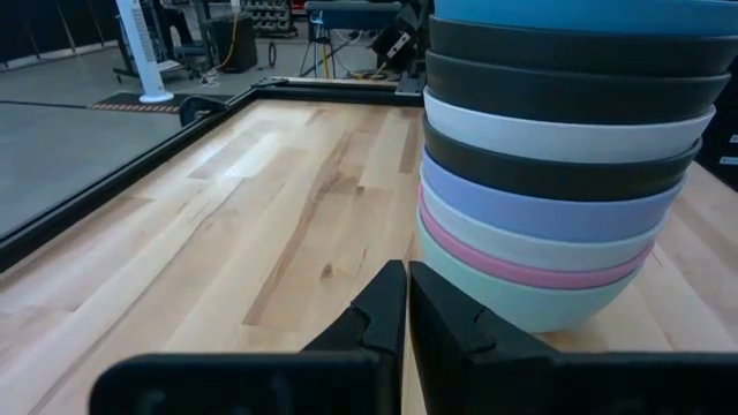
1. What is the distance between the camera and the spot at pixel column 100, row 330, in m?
Estimated at 0.248 m.
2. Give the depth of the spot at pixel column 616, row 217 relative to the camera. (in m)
Estimated at 0.170 m.
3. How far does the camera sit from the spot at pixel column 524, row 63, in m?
Depth: 0.147 m.
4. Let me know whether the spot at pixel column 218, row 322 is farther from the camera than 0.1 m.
Yep.
